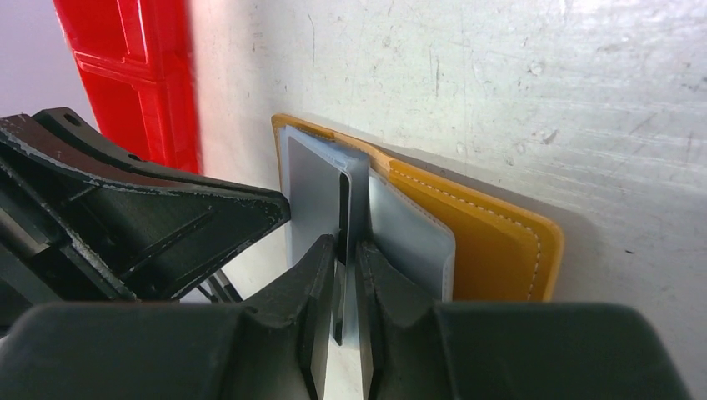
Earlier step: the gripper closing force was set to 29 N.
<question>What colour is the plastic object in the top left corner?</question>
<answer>Bright red</answer>
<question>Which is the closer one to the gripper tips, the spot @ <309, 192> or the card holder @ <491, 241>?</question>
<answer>the spot @ <309, 192></answer>
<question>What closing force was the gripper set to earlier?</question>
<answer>29 N</answer>
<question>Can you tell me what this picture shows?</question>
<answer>Black gripper fingers are at a grey, flat item on top of a stitched tan holder, on a pale, scuffed surface with a red plastic object in the corner.</answer>
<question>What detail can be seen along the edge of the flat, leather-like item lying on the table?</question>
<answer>A line of stitching runs along its edge.</answer>
